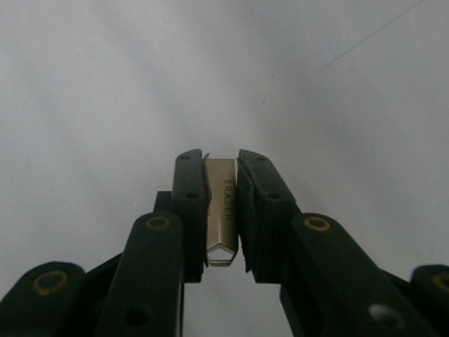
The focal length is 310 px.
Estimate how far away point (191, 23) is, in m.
0.150
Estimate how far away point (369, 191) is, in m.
0.137
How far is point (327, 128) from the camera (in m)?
0.141
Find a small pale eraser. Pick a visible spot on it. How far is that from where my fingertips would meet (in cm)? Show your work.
Where the fingertips would meet: pixel (219, 186), depth ≈ 11.2 cm
Small pale eraser: pixel (222, 211), depth ≈ 8.8 cm
Ahead = object depth − fingertip depth = 8.8 − 11.2 = -2.4 cm
Right of the fingertips ≈ -0.1 cm
Down from the fingertips ≈ 0.6 cm
Straight-line distance = √(ahead² + right² + down²) = √((-2.4)² + (-0.1)² + 0.6²) = 2.5 cm
